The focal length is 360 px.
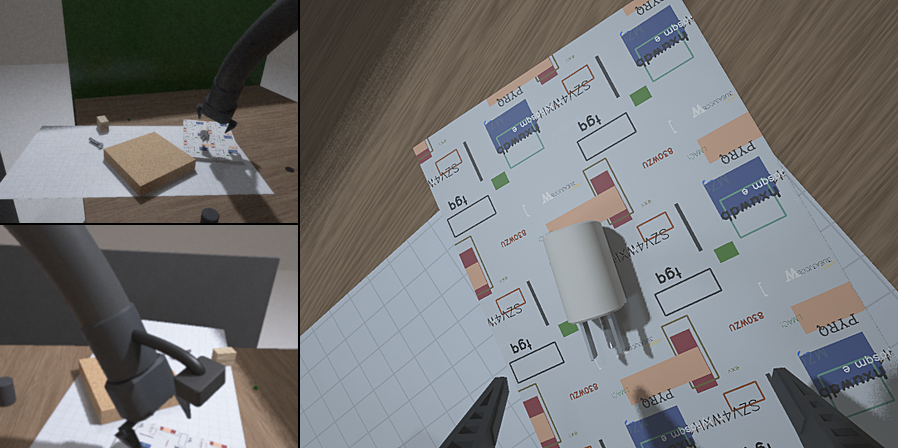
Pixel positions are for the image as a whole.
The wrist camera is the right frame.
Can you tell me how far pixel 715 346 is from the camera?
16.1 centimetres

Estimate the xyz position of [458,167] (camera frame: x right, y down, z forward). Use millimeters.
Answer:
(-76, -30, 197)

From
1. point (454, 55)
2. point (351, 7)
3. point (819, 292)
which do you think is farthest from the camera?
point (351, 7)

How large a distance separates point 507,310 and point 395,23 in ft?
0.621

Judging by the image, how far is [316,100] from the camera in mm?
237

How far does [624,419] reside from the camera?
0.170m

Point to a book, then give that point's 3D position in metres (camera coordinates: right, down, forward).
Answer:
(673, 242), at (0.034, 0.009, 0.167)

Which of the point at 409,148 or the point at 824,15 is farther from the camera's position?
the point at 409,148

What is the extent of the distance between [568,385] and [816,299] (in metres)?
0.119

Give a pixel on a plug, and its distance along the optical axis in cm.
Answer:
(587, 280), 14.7 cm

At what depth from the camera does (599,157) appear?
0.177 meters

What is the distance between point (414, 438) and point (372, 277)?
9.7 centimetres

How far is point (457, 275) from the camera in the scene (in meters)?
0.207

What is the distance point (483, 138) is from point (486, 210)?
3.8 cm

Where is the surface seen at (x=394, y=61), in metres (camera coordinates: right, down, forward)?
(-0.126, -0.100, 0.223)

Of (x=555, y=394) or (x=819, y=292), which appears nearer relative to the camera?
(x=819, y=292)

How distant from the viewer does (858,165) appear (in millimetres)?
159

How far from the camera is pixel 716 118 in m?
0.164

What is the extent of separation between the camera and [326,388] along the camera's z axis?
227 mm
